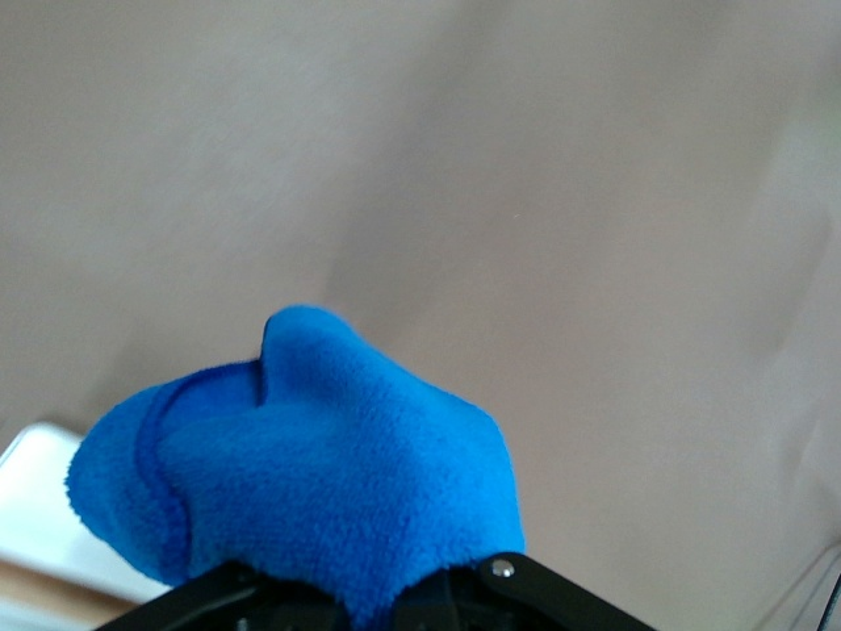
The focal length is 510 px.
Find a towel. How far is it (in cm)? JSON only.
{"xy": [308, 463], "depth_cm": 10.6}
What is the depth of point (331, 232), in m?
0.362
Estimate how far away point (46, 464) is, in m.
0.288
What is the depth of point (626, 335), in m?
0.480
